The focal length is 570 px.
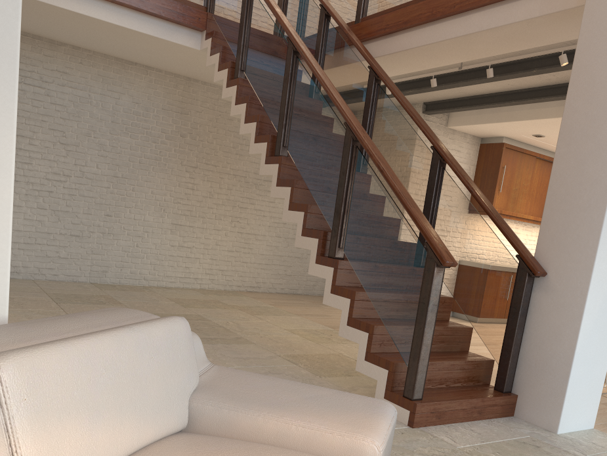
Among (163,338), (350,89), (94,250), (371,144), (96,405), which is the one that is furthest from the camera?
(94,250)

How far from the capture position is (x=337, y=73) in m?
6.15

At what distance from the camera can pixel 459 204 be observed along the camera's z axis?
4.55 m

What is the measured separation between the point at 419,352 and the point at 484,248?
1.23 meters

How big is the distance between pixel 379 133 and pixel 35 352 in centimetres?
447

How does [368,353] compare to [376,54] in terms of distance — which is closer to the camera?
[368,353]

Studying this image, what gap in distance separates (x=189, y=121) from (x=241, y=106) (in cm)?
265

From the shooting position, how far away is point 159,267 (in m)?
8.12

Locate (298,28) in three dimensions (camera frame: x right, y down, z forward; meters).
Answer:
(-0.05, -2.19, 6.90)

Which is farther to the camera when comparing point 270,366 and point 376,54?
point 376,54

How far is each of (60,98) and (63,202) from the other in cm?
123

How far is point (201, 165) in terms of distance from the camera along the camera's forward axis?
8364 mm

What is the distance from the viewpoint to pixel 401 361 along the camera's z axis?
365cm

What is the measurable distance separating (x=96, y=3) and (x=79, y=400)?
18.4 feet

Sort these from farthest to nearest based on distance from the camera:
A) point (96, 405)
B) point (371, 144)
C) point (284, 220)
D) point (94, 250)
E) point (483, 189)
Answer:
point (483, 189) > point (94, 250) > point (284, 220) > point (371, 144) > point (96, 405)

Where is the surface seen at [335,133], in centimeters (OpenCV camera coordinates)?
(24, -70, 450)

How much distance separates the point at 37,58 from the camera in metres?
7.20

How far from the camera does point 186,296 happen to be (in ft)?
24.8

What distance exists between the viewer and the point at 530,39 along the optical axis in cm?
498

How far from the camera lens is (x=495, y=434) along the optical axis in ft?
11.3

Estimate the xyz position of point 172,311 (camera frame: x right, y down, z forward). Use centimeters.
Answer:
(-146, 92, 633)

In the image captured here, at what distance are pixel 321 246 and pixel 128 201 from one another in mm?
4262

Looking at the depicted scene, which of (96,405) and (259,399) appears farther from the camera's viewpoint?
(259,399)
